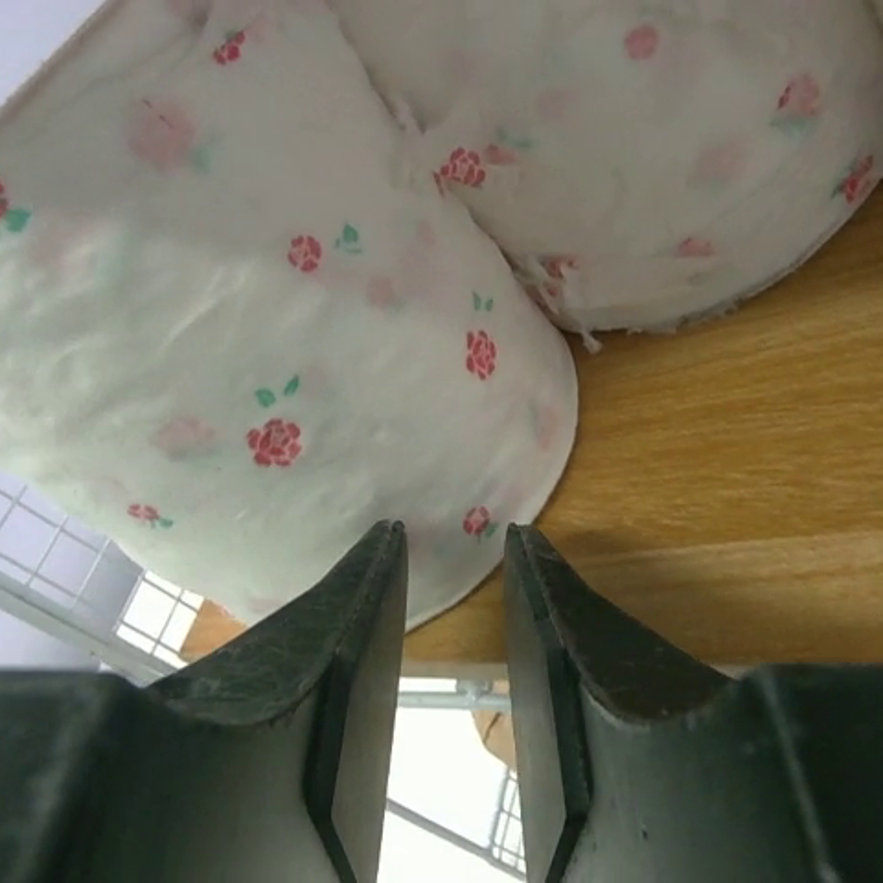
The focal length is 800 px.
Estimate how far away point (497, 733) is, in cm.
29.2
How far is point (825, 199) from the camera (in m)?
0.16
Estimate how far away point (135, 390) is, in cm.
12.4
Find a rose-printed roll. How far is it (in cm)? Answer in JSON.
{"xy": [186, 308], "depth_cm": 12.0}
